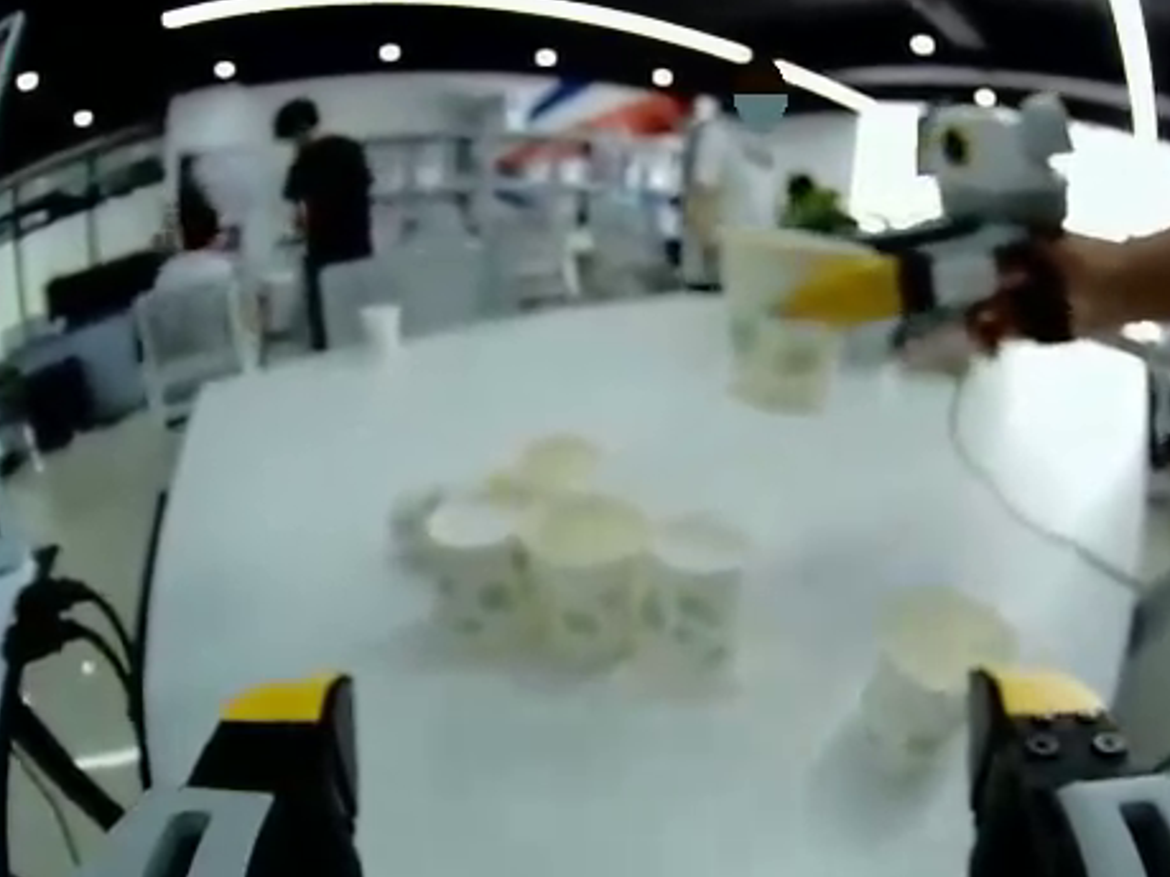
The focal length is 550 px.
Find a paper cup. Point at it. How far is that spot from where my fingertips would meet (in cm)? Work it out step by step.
Where the fingertips would meet: at (630, 658), depth ≈ 12.4 cm
Paper cup: at (587, 541), depth ≈ 28.6 cm
Ahead = object depth − fingertip depth = 28.6 − 12.4 = 16.2 cm
Right of the fingertips ≈ -2.6 cm
Down from the fingertips ≈ -0.1 cm
Total distance = √(ahead² + right² + down²) = √(16.2² + (-2.6)² + (-0.1)²) = 16.4 cm
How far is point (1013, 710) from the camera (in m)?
0.074
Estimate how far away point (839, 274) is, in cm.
21.9
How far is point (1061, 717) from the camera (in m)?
0.067
